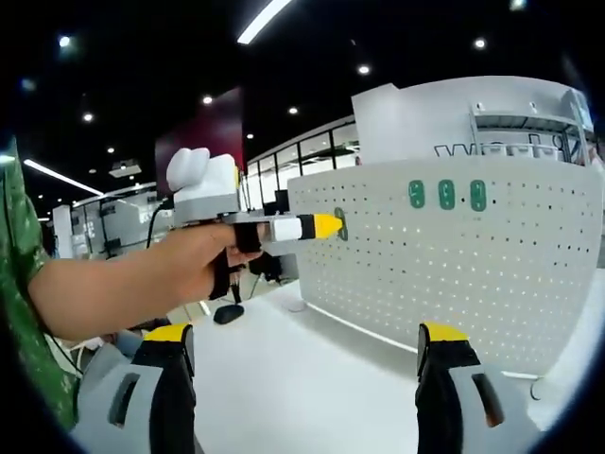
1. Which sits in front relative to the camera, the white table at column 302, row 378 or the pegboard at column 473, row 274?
the pegboard
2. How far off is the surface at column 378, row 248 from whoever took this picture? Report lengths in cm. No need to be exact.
36 centimetres
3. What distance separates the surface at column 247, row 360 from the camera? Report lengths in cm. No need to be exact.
36 centimetres
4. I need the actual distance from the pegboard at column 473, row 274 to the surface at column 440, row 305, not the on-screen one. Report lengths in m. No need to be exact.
0.08 metres
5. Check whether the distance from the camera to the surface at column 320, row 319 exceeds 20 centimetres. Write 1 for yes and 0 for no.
1
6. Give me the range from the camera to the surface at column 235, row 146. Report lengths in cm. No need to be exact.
60 centimetres
